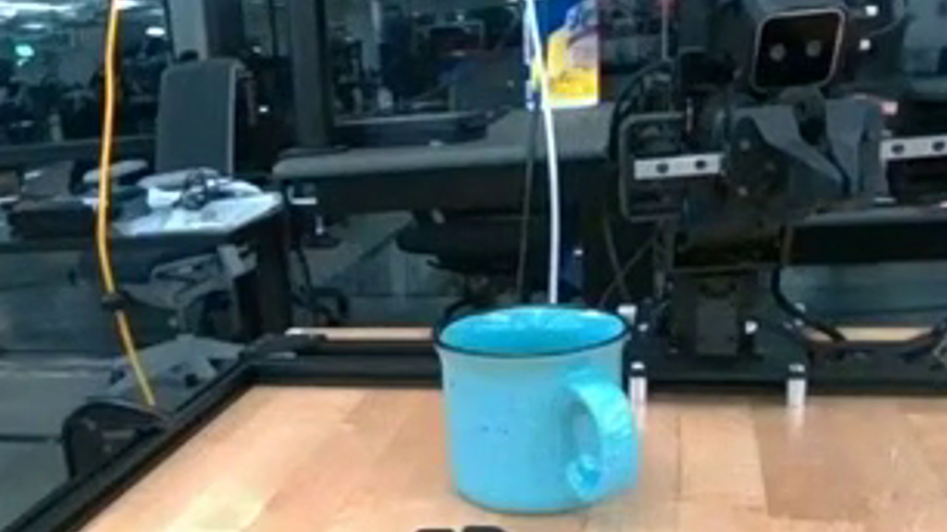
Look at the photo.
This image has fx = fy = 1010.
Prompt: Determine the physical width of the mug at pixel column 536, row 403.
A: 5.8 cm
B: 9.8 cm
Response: B

